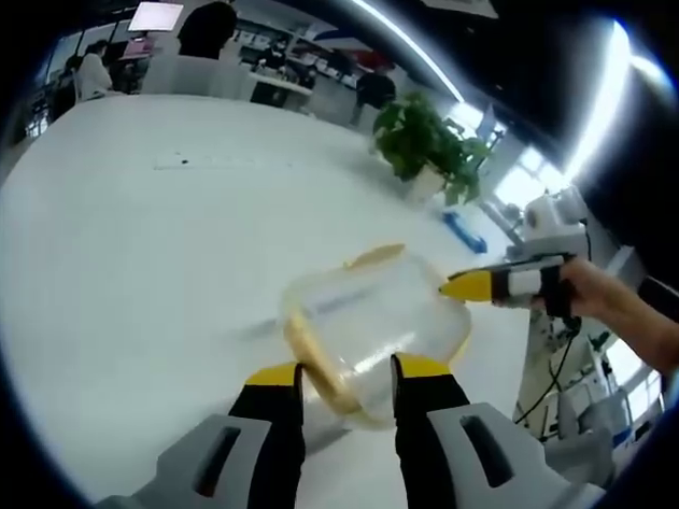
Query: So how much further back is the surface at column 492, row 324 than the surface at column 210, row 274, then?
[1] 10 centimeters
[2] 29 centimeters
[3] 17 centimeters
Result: 3
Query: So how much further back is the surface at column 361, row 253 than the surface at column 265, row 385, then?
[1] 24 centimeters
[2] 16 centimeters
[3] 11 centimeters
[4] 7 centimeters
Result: 1
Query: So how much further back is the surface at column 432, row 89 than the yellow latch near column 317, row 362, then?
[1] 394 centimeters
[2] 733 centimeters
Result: 1
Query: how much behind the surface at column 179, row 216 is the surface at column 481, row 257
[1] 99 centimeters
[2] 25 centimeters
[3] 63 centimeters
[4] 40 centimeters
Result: 4
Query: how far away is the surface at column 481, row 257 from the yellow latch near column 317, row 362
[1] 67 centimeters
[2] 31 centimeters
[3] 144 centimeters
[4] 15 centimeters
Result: 1
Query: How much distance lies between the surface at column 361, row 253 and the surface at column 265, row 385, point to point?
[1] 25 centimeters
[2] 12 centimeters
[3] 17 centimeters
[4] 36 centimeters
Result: 1
